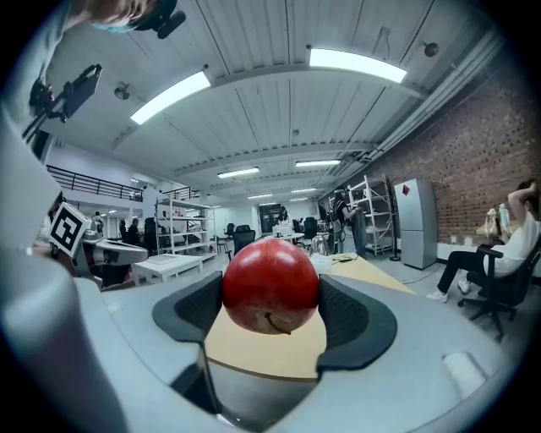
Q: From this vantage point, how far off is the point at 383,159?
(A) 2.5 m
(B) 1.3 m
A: A
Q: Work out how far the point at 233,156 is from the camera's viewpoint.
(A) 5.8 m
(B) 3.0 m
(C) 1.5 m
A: B
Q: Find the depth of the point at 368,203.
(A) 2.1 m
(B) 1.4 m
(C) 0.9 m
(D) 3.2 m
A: D
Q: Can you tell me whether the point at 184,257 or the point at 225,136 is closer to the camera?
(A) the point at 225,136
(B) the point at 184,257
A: B
